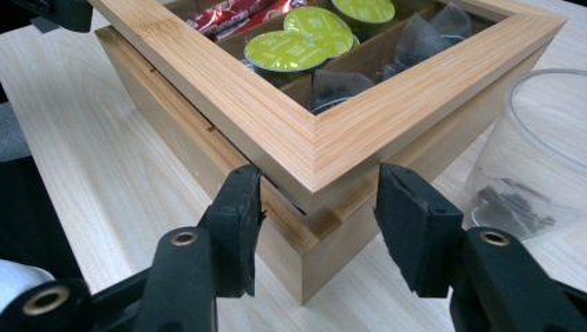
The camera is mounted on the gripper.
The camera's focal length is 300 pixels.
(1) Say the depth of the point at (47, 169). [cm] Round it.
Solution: The point at (47, 169) sits about 24 cm away.
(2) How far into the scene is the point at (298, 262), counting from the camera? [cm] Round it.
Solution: It's 11 cm away.
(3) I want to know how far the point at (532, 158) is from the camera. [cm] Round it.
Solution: It's roughly 12 cm from the lens.
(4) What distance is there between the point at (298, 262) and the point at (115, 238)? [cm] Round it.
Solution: Somewhere around 15 cm.
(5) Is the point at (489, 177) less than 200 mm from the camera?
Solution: yes
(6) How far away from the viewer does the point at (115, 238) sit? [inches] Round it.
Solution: Depth: 8 in.
